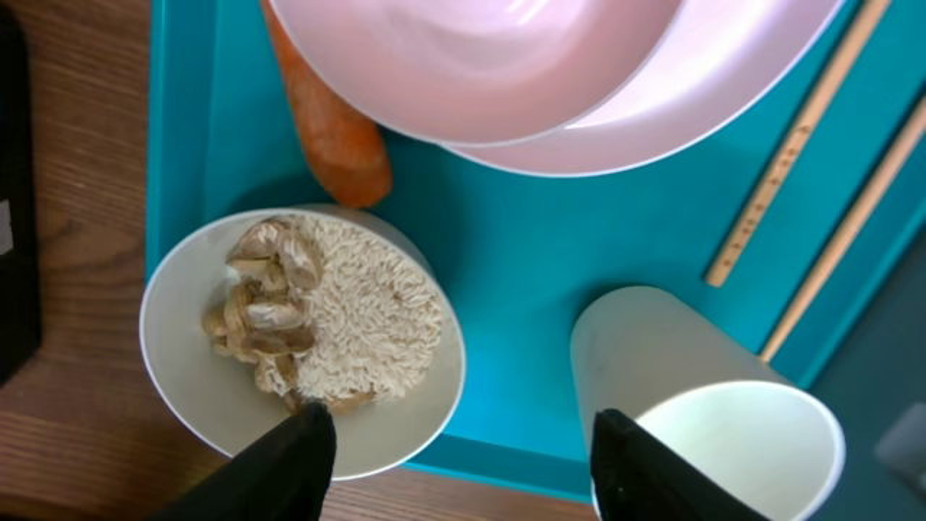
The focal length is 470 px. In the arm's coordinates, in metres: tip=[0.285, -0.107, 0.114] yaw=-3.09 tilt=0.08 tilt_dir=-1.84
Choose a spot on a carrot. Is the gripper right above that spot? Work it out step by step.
Carrot: pixel (339, 135)
Where the gripper would land: (455, 239)
Gap right in the image ≈ -0.040 m
Gap up in the image ≈ 0.047 m
Image right, in the arm's axes = (cos(yaw), sin(yaw)) = (cos(-3.09), sin(-3.09)) = (-0.999, -0.052)
Image up, in the arm's axes = (-sin(yaw), cos(yaw)) = (0.052, -0.999)
Move = gap right × image right + gap up × image up = -0.040 × (-0.999, -0.052) + 0.047 × (0.052, -0.999) = (0.042, -0.045) m
Goal = tip + move = (0.285, -0.107) + (0.042, -0.045) = (0.327, -0.152) m
Length of the move = √(0.042² + (-0.045)²) = 0.062 m
Lined up (within 0.02 m)? 0.062 ≥ 0.02, so no
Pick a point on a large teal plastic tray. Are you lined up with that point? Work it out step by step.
Large teal plastic tray: pixel (531, 243)
Where the gripper would land: (455, 239)
Gap right in the image ≈ 0.034 m
Gap up in the image ≈ -0.002 m
Image right, in the arm's axes = (cos(yaw), sin(yaw)) = (cos(-3.09), sin(-3.09)) = (-0.999, -0.052)
Image up, in the arm's axes = (-sin(yaw), cos(yaw)) = (0.052, -0.999)
Move = gap right × image right + gap up × image up = 0.034 × (-0.999, -0.052) + (-0.002) × (0.052, -0.999) = (-0.034, 0.000) m
Goal = tip + move = (0.285, -0.107) + (-0.034, 0.000) = (0.251, -0.107) m
Length of the move = √((-0.034)² + 0.000²) = 0.034 m
Lined up (within 0.02 m)? 0.034 ≥ 0.02, so no
